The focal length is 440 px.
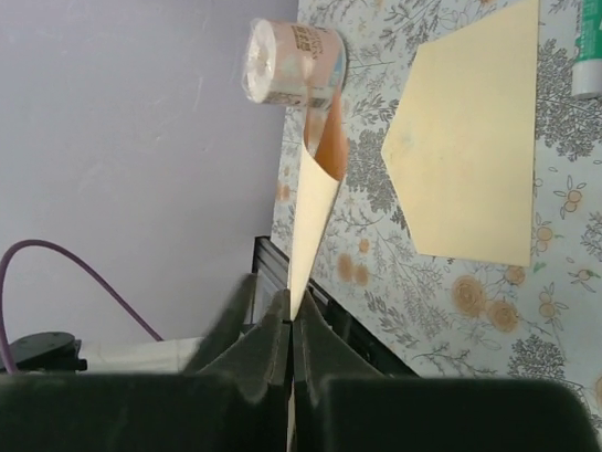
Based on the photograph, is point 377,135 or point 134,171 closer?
point 377,135

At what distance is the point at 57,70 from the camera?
0.65 meters

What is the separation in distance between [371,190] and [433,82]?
151 millimetres

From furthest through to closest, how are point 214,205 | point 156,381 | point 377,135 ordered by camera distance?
point 214,205, point 377,135, point 156,381

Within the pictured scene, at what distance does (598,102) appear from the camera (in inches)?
12.20

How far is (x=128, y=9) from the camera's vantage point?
664 millimetres

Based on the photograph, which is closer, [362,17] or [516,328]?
[516,328]

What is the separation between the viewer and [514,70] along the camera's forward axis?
14.53 inches

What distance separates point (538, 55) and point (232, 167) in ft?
1.84

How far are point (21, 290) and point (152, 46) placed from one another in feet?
1.51

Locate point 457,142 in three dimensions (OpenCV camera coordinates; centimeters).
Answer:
(15.2, -8.1, 42.5)

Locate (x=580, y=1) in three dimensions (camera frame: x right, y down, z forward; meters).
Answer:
(0.193, -0.155, 0.304)

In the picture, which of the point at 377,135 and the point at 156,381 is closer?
the point at 156,381

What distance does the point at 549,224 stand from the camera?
34.2 cm

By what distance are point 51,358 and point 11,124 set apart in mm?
391

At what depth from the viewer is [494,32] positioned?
1.269 feet

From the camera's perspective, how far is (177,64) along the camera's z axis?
0.72 meters

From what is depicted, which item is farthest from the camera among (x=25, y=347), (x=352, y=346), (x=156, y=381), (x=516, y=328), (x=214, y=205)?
(x=214, y=205)

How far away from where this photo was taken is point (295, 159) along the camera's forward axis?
2.430ft

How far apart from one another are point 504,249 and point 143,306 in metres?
0.67

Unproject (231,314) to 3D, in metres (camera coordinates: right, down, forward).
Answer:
(-0.033, 0.042, 0.203)

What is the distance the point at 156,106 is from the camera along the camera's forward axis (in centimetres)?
72.3
